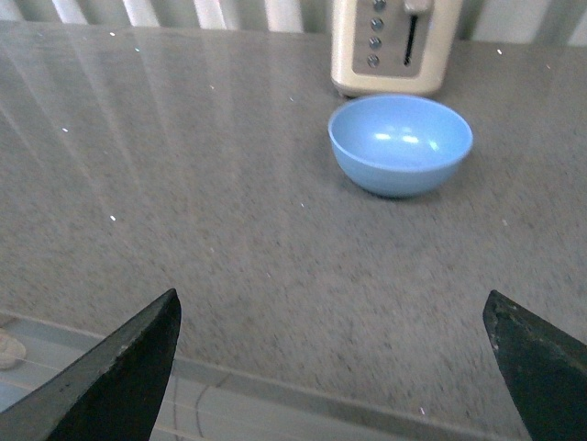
1. Can I get the width of the blue bowl at column 398, row 144?
1: 4.9 inches 2: 2.2 inches
1
2. depth of the blue bowl at column 398, row 144
1: 53.8 inches 2: 16.1 inches 3: 8.8 inches 4: 29.5 inches
2
